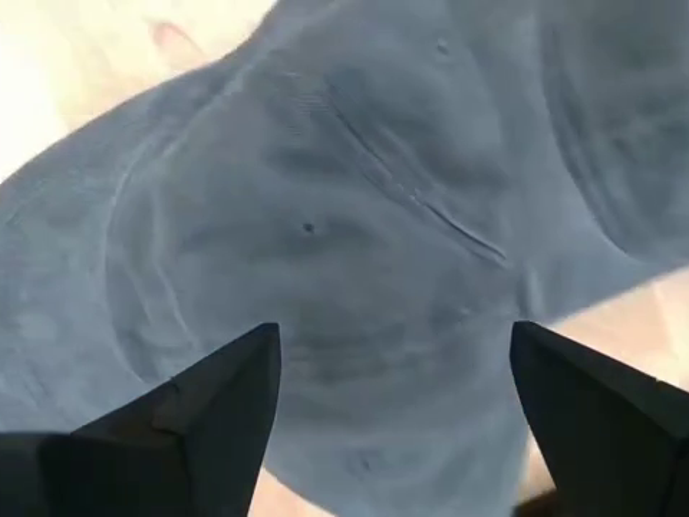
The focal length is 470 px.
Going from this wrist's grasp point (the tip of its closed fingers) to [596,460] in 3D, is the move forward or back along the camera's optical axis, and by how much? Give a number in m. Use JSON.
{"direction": "back", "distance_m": 0.036}

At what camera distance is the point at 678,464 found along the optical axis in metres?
0.057

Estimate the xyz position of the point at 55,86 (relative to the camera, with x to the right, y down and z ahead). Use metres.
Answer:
(-0.112, -0.066, 0.178)

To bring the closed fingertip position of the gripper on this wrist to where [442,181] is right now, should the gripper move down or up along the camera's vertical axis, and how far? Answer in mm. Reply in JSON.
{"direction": "up", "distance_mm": 48}

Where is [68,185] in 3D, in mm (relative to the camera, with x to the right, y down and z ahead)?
(-101, -27, 169)

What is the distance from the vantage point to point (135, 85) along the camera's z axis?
180mm

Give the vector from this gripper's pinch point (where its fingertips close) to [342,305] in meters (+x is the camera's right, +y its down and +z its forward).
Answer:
(-0.012, -0.001, 0.067)

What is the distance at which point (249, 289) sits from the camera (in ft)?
0.565

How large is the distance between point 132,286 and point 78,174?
0.150 ft

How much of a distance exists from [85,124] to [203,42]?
0.056 meters

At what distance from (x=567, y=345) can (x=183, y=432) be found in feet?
0.229

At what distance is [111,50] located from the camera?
177 mm

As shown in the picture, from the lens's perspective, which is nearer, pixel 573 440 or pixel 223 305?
pixel 573 440

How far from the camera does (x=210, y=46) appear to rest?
0.179 m

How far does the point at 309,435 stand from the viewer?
0.587ft

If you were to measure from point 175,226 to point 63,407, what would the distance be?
0.078 m

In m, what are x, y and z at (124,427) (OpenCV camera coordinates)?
(-0.029, 0.022, 0.060)

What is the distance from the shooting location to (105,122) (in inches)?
6.79

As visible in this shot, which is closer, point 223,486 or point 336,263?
point 223,486

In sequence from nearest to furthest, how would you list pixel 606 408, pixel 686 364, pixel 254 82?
pixel 606 408 → pixel 254 82 → pixel 686 364

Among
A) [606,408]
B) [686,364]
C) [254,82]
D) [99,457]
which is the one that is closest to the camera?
[99,457]

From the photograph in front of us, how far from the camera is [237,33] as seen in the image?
7.02 inches

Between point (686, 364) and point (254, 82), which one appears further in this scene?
point (686, 364)

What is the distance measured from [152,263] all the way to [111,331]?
0.031 meters

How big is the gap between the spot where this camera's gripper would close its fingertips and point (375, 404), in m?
0.081

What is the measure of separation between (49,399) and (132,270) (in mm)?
56

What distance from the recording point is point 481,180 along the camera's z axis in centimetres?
17.6
